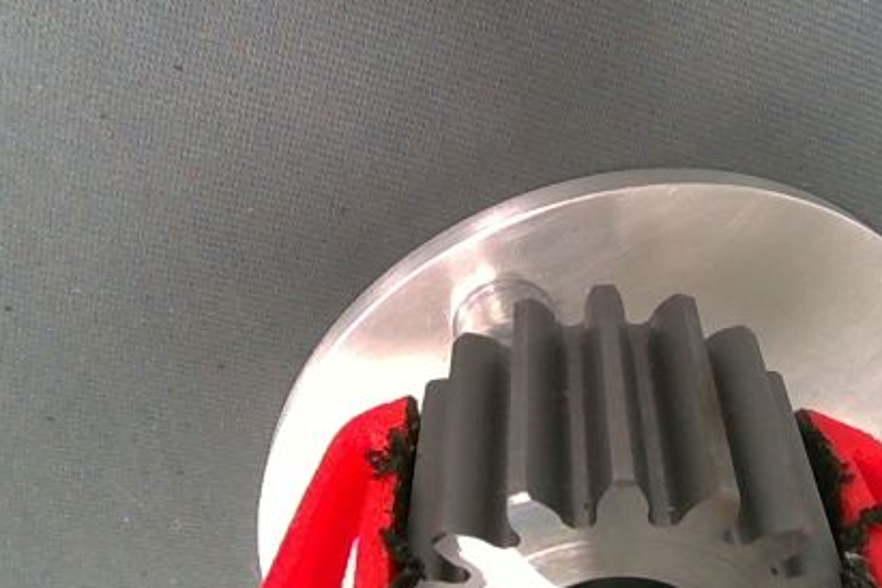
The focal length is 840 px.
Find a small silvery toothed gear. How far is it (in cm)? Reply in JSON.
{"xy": [623, 541], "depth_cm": 7.5}
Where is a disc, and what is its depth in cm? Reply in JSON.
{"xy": [861, 333], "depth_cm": 14.6}
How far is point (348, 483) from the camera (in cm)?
7.8
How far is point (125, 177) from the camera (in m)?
0.12
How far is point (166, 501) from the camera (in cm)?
14.4
